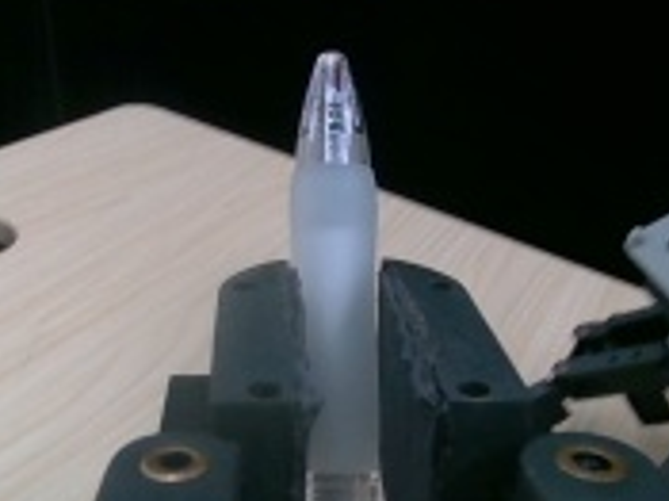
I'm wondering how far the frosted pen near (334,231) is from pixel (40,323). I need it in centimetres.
35.3 cm
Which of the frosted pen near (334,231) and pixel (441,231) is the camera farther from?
Pixel (441,231)
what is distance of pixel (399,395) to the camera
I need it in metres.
0.088 m
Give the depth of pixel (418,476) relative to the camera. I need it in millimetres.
81 mm
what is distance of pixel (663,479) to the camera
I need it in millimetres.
71 mm
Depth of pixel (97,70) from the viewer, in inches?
51.9 in
